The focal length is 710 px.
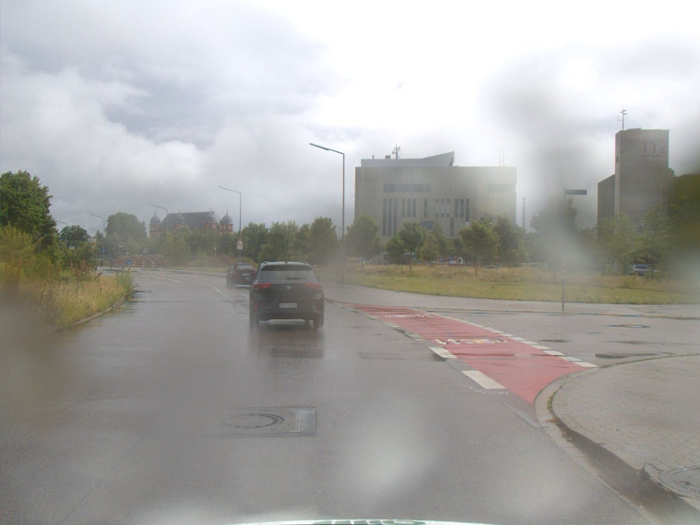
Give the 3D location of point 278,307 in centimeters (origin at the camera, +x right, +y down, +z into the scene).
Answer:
(-156, 93, 1546)

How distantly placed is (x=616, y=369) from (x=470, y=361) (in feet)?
7.23

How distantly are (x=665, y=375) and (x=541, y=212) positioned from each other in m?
41.2

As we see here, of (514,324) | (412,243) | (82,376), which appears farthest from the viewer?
(412,243)

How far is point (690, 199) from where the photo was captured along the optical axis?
4790 centimetres

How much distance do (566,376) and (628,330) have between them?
7.68 meters

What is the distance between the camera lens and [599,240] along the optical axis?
76.9m

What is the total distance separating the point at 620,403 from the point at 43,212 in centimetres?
7877

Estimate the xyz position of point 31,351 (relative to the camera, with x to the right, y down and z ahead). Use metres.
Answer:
(-6.68, 1.79, 14.68)

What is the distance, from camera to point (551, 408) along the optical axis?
287 inches

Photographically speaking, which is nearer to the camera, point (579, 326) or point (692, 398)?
point (692, 398)

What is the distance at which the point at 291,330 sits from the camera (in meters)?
16.0

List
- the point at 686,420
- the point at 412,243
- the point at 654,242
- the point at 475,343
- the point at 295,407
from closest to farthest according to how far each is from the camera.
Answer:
the point at 686,420 < the point at 295,407 < the point at 475,343 < the point at 654,242 < the point at 412,243

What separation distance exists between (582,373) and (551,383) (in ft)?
4.30

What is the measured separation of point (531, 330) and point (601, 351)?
3.80 metres

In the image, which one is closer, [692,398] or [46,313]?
[692,398]

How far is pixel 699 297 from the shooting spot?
1269 inches

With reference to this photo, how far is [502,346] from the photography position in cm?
1305

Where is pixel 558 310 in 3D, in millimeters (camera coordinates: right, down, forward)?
(6752, 1476, 23020)

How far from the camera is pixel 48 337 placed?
50.6 ft

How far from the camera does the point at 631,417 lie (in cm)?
678

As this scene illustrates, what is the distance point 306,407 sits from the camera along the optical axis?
7.60 meters

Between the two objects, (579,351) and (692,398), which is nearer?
(692,398)
